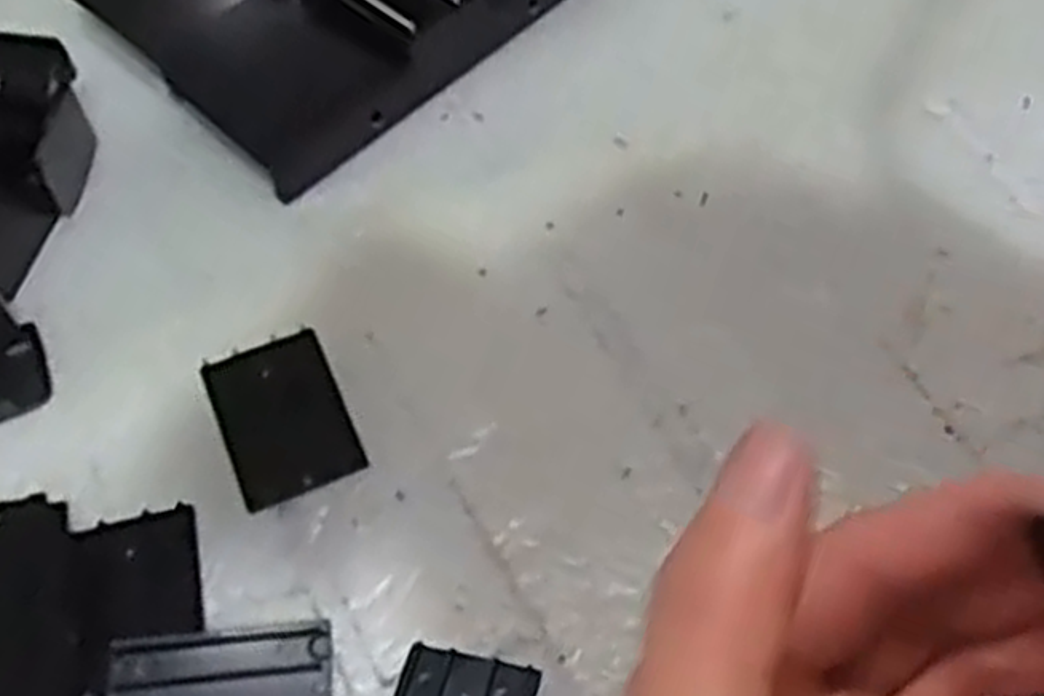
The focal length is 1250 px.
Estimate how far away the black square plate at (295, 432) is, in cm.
37.6
